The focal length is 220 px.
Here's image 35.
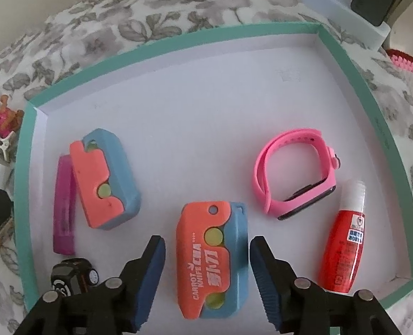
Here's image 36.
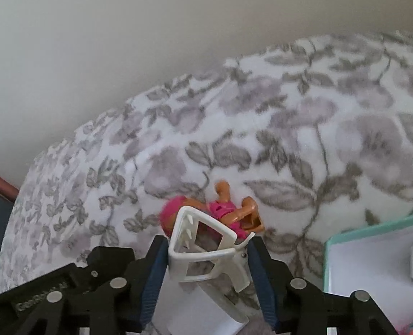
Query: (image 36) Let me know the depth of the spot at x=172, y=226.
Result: around 15.5 cm
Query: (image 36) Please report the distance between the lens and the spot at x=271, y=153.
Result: around 18.4 cm
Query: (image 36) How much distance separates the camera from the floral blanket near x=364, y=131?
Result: around 14.6 cm
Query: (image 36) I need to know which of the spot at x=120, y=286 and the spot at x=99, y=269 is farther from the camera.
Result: the spot at x=99, y=269
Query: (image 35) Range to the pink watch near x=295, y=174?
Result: around 14.2 cm
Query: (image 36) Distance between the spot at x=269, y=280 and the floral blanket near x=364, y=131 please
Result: around 14.8 cm
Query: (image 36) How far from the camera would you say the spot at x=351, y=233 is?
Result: around 10.0 cm
